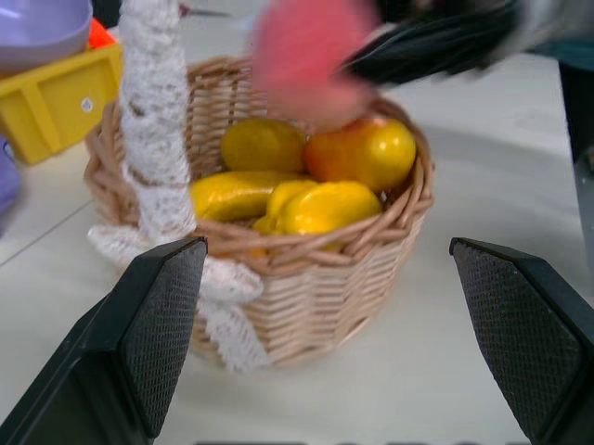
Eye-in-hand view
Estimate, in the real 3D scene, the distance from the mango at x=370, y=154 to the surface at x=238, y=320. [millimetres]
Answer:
115 mm
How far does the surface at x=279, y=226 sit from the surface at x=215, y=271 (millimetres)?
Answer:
62 mm
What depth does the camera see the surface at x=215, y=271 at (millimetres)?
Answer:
141 mm
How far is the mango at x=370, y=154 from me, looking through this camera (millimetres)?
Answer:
207 mm
